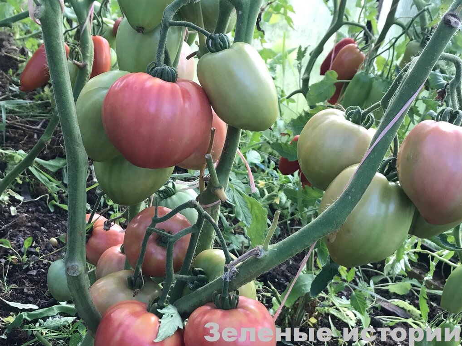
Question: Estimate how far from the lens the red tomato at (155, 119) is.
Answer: Approximately 50.0 cm.

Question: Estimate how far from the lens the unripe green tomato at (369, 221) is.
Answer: Approximately 52.2 cm.

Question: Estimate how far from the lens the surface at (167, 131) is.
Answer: Approximately 50.3 cm.

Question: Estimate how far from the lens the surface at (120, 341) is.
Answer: Approximately 52.7 cm.

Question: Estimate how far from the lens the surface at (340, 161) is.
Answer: Approximately 57.2 cm.

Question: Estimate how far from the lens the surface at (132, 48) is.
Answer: Approximately 56.6 cm.

